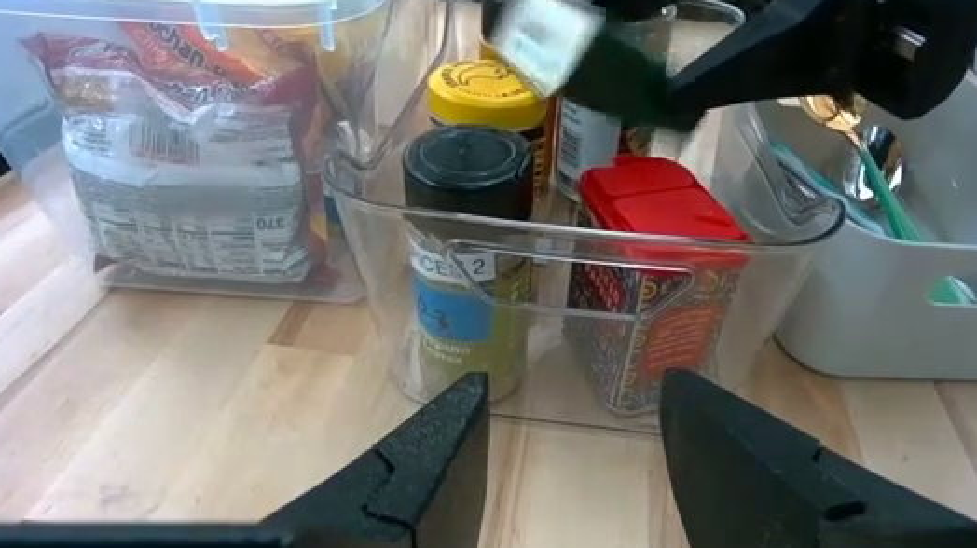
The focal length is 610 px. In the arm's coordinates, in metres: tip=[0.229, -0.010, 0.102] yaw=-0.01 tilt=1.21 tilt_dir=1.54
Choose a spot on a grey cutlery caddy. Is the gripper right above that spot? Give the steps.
Grey cutlery caddy: pixel (964, 267)
Going straight down, the gripper lands: below the image
Offset right in the image ≈ 0.156 m
Offset up in the image ≈ 0.103 m
Image right, in the arm's axes = (cos(yaw), sin(yaw)) = (cos(-0.01), sin(-0.01)) = (1.000, -0.010)
Image up, in the arm's axes = (-sin(yaw), cos(yaw)) = (0.010, 1.000)
Move = offset right × image right + offset up × image up = 0.156 × (1.000, -0.010) + 0.103 × (0.010, 1.000) = (0.157, 0.101) m
Target = tip + move = (0.229, -0.010) + (0.157, 0.101) = (0.386, 0.091) m
Length of the move = √(0.157² + 0.101²) = 0.187 m
Lined up (within 0.02 m)? 0.187 ≥ 0.02, so no
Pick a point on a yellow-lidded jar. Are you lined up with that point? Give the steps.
Yellow-lidded jar: pixel (485, 99)
Going straight down, the gripper lands: below the image
Offset right in the image ≈ -0.024 m
Offset up in the image ≈ 0.153 m
Image right, in the arm's axes = (cos(yaw), sin(yaw)) = (cos(-0.01), sin(-0.01)) = (1.000, -0.010)
Image up, in the arm's axes = (-sin(yaw), cos(yaw)) = (0.010, 1.000)
Move = offset right × image right + offset up × image up = -0.024 × (1.000, -0.010) + 0.153 × (0.010, 1.000) = (-0.022, 0.153) m
Target = tip + move = (0.229, -0.010) + (-0.022, 0.153) = (0.207, 0.143) m
Length of the move = √((-0.022)² + 0.153²) = 0.155 m
Lined up (within 0.02 m)? 0.155 ≥ 0.02, so no
